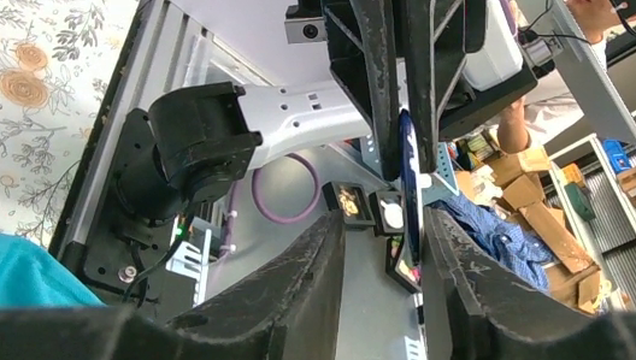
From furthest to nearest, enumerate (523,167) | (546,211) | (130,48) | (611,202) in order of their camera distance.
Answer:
(611,202) → (523,167) → (546,211) → (130,48)

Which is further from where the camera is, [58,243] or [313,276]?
[58,243]

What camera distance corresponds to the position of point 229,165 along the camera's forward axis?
43.9 cm

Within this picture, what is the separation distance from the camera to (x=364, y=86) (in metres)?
0.18

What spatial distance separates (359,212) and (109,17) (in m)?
0.41

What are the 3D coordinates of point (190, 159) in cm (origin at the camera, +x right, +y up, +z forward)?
(-9.6, 1.6, 41.6)

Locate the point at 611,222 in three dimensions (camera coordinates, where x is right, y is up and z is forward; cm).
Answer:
(228.4, -33.4, 376.7)

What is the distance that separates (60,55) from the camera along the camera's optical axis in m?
0.54

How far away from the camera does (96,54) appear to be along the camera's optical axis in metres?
0.58

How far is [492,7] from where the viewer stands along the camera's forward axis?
0.37 m

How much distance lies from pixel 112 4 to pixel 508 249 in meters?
0.98

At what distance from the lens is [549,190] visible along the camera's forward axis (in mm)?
3896

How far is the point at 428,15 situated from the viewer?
0.14m

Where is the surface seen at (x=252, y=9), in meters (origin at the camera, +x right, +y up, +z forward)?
(-0.089, 0.239, 0.732)

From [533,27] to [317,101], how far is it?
23.07 inches

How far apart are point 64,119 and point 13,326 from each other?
1.714 ft

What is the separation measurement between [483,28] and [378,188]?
704mm

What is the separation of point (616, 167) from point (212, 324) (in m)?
4.39

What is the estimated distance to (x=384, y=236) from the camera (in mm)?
824

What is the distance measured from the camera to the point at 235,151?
0.42 m

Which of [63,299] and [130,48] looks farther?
[130,48]

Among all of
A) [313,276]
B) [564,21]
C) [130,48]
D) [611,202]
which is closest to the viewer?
[313,276]

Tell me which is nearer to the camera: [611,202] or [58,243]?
[58,243]
